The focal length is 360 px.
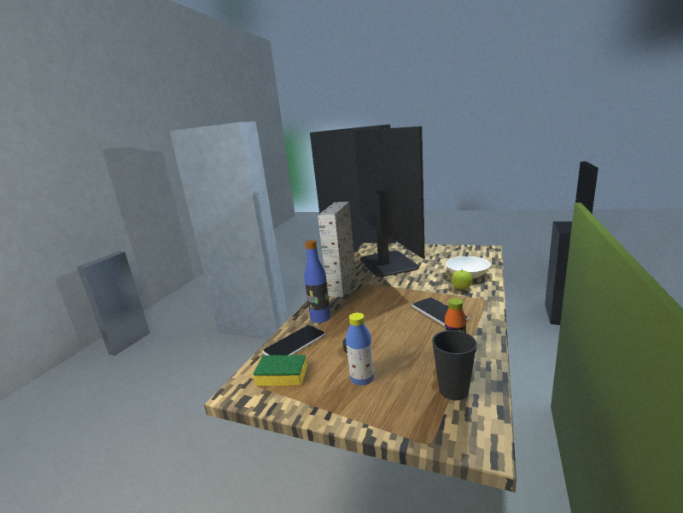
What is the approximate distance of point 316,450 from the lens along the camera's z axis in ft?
5.06

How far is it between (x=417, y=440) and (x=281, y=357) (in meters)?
0.35

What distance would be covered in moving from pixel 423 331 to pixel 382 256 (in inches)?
18.62

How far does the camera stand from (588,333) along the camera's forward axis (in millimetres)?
1085

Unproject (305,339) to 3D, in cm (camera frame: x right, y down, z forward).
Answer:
(-9.3, 21.3, 93.2)

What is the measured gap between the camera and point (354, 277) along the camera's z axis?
130.7 centimetres

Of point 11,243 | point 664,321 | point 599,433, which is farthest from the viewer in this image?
point 11,243

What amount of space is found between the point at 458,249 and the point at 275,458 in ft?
3.79

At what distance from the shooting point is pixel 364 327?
2.414ft

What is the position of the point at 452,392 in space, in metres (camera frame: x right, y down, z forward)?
(0.209, 0.255, 0.687)

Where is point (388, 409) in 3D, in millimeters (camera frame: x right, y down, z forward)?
(90, 290, 688)

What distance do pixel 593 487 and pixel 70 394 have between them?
8.123 ft

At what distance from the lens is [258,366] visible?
0.80 metres

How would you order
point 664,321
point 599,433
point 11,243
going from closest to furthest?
point 664,321, point 599,433, point 11,243

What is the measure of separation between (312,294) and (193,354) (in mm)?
1681

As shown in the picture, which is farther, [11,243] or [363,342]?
[11,243]

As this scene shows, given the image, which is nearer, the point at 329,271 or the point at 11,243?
the point at 329,271

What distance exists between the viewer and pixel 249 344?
2373mm

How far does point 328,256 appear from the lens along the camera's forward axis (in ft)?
3.70

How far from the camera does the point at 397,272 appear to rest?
1293mm

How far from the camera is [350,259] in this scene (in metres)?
1.25

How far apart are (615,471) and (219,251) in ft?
6.88
